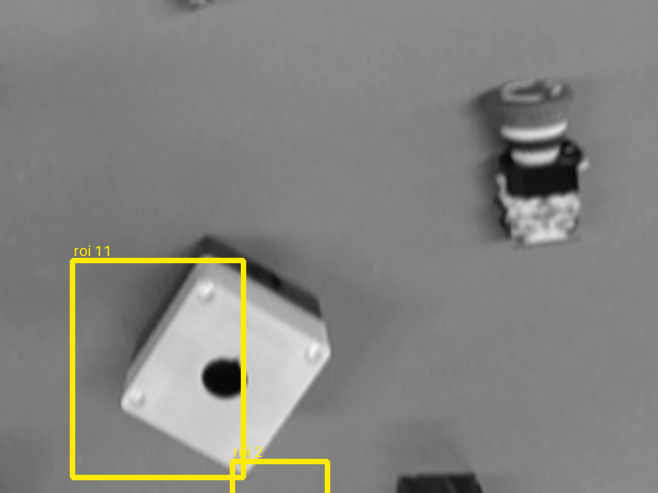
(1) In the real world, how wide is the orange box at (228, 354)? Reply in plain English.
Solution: About 7.8 cm.
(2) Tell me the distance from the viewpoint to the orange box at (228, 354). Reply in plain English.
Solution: Its depth is about 46.6 cm.
